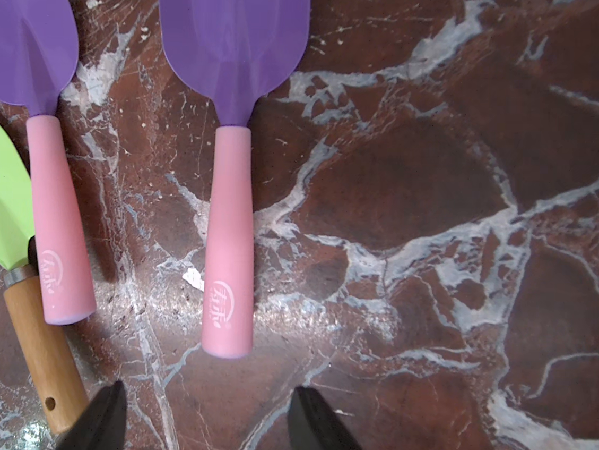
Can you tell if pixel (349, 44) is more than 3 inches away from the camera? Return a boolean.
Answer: true
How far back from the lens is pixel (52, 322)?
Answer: 6.2 inches
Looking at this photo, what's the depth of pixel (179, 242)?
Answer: 7.5 inches
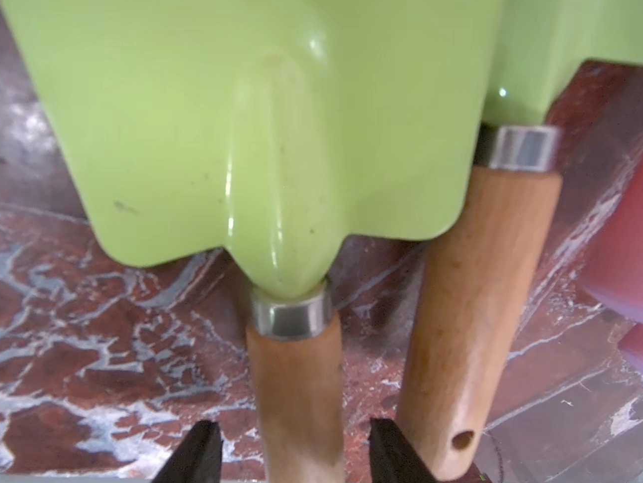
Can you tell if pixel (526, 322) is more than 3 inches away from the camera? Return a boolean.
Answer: true
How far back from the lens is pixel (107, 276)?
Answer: 2.8 inches
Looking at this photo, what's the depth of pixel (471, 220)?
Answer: 2.9 inches
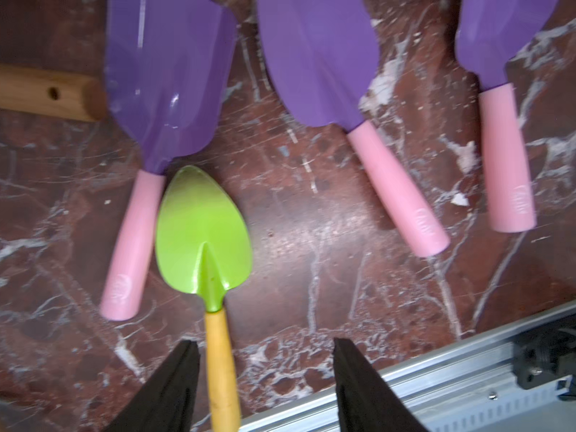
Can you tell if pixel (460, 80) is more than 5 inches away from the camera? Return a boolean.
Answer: true
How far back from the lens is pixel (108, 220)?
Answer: 6.6 inches
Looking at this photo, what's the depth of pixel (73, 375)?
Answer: 7.8 inches
